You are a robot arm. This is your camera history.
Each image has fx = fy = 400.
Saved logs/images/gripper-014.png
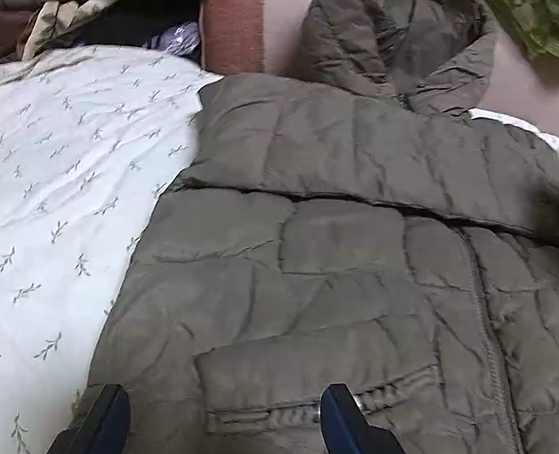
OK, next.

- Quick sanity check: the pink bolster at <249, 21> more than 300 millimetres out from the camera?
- yes
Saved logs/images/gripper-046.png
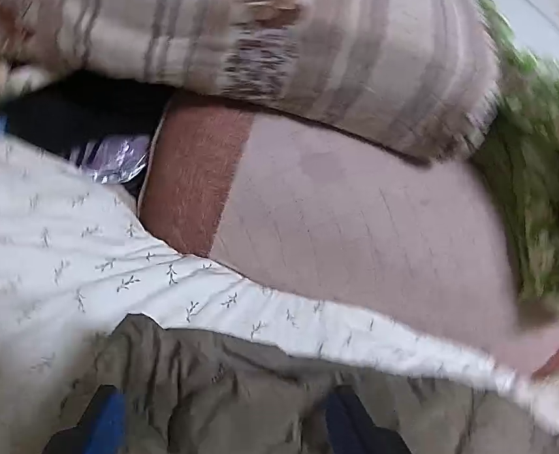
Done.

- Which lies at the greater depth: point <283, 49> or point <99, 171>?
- point <99, 171>
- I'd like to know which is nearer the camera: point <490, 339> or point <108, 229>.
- point <108, 229>
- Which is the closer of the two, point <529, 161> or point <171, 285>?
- point <171, 285>
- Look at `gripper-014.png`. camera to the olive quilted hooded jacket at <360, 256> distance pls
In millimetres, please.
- 280 millimetres
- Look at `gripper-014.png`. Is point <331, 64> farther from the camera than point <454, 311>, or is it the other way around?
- point <331, 64>
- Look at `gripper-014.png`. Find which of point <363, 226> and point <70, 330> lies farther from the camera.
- point <363, 226>
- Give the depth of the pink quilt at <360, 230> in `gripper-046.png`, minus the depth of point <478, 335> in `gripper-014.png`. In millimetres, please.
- 232 millimetres
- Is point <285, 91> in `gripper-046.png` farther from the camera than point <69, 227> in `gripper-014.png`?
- yes
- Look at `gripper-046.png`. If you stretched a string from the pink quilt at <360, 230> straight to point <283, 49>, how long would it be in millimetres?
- 223 millimetres
